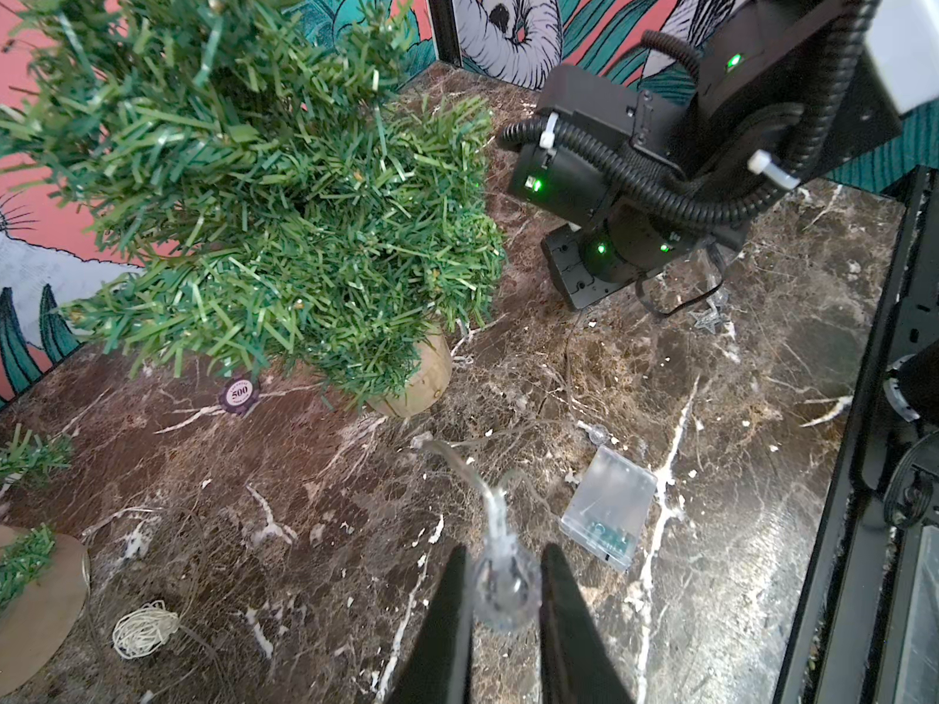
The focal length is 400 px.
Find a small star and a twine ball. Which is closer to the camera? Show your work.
Small star: pixel (706, 317), depth ≈ 40.0 cm
Twine ball: pixel (144, 626), depth ≈ 28.4 cm
Comparison: 28.4 < 40.0
Answer: twine ball
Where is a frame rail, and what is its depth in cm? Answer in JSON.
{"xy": [857, 427], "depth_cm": 33.4}
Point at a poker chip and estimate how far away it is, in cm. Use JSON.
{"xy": [239, 395], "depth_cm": 39.9}
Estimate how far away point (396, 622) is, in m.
0.295
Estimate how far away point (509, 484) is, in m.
0.337
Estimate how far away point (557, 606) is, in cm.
7.0
